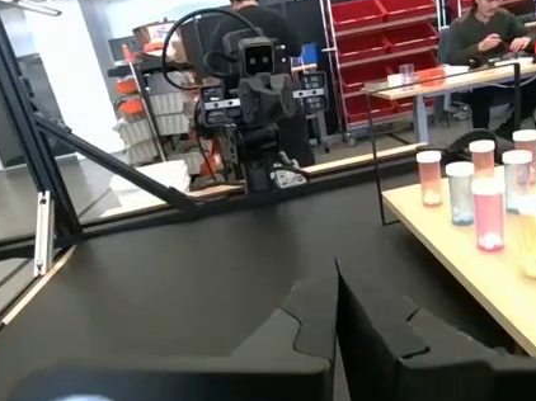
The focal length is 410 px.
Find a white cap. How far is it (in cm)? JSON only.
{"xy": [461, 168], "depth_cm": 43.9}
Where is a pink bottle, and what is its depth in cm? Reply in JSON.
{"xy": [487, 188], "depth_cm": 35.3}
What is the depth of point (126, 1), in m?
4.156
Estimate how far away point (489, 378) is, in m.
0.036
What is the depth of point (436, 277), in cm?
42.5
